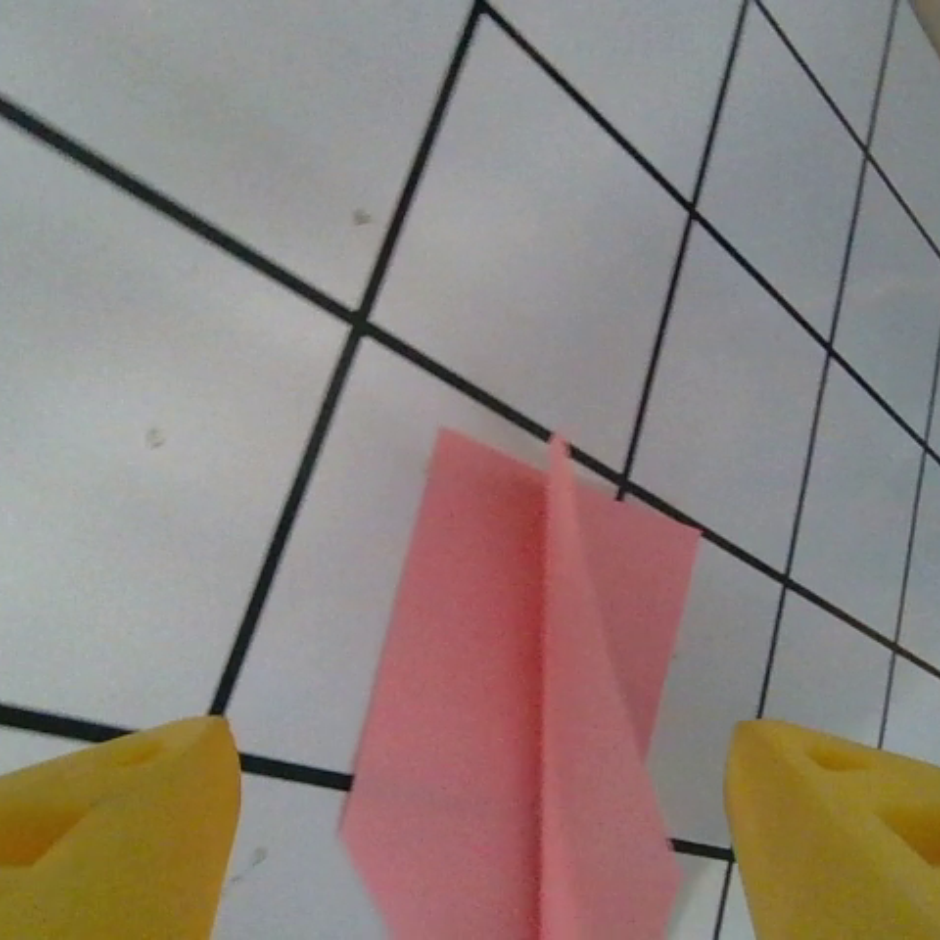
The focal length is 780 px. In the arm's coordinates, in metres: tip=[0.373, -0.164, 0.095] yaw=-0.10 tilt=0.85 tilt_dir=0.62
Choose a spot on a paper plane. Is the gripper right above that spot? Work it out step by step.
Paper plane: at (531, 727)
Going straight down, the gripper lands at: (211, 660)
Gap right in the picture: about 0.089 m
Gap up in the picture: about -0.028 m
Picture right, in the arm's axes = (cos(yaw), sin(yaw)) = (cos(-0.10), sin(-0.10)) = (0.995, -0.100)
Picture up, in the arm's axes = (-sin(yaw), cos(yaw)) = (0.100, 0.995)
Move = gap right * picture right + gap up * picture up = 0.089 * (0.995, -0.100) + (-0.028) * (0.100, 0.995) = (0.086, -0.037) m
Goal = tip + move = (0.373, -0.164) + (0.086, -0.037) = (0.459, -0.201) m
Distance to move = sqrt(0.086^2 + (-0.037)^2) = 0.094 m
Lined up (within 0.02 m)? 0.094 >= 0.02, so no
